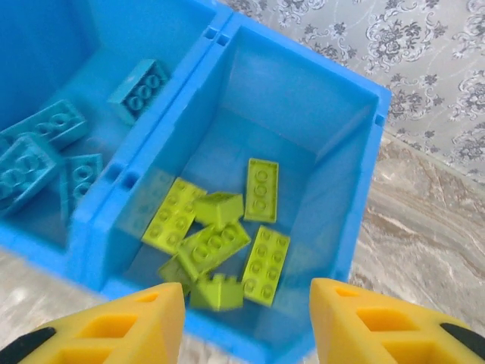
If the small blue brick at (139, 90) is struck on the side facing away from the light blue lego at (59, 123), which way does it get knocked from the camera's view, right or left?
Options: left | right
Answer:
left
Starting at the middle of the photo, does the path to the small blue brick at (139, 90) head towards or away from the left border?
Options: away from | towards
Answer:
towards
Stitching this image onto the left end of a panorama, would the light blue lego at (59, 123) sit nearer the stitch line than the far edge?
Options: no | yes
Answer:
no
